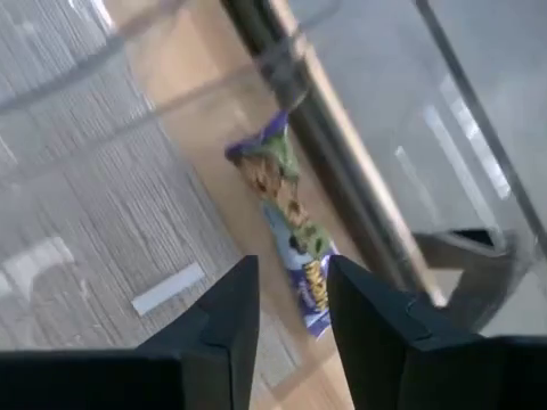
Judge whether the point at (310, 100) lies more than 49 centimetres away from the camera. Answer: No.
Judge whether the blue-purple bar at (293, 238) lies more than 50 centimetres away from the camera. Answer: No.
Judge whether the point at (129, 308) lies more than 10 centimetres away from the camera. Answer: Yes.
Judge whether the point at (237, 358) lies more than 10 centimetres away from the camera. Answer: No.
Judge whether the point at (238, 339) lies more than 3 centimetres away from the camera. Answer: Yes.
